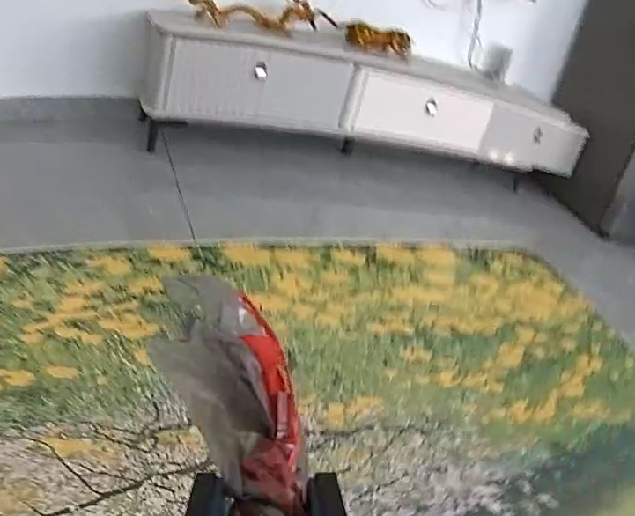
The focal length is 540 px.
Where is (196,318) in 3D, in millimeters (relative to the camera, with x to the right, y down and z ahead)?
(-29, 14, 128)

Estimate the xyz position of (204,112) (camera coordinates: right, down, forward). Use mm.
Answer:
(-335, -455, 1601)

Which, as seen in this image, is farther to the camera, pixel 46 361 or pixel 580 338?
pixel 580 338

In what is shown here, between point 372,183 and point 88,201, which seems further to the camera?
point 372,183

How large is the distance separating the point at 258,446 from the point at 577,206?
2478 mm

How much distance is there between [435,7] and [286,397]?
7.061 feet

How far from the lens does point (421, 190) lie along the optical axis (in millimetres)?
1933

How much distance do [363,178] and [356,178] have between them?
30 millimetres

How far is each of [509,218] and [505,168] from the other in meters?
0.599

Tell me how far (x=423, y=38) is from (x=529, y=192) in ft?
2.750

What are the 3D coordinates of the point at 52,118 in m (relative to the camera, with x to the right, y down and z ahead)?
(-0.901, -0.518, 1.685)

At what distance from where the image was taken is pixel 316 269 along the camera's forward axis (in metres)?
0.400

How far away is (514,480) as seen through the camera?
0.272 meters

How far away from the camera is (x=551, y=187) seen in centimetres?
240.1

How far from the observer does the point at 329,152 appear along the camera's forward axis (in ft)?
6.482

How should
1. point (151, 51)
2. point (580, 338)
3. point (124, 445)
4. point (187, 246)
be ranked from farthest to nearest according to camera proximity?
point (151, 51)
point (580, 338)
point (187, 246)
point (124, 445)

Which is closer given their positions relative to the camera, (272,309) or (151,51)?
(272,309)

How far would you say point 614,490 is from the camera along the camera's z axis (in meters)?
0.282

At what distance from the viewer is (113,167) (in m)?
1.476

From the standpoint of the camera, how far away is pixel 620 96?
2016 millimetres

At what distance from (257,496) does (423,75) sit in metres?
1.864

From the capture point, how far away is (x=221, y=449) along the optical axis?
0.115m

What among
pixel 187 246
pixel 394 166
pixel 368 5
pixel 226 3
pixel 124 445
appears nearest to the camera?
pixel 124 445
